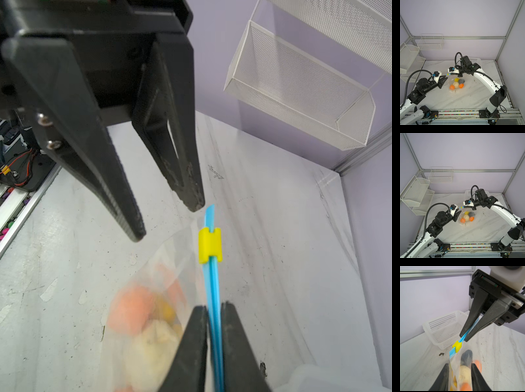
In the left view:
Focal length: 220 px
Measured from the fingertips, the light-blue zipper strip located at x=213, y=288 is 1 centimeter away.
